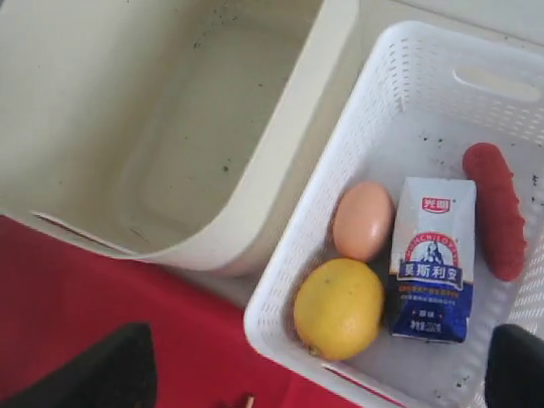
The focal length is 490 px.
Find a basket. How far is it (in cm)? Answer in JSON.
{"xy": [438, 90], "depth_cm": 34.5}
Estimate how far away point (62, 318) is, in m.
0.377
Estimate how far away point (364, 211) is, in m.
0.324
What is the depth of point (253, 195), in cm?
25.9
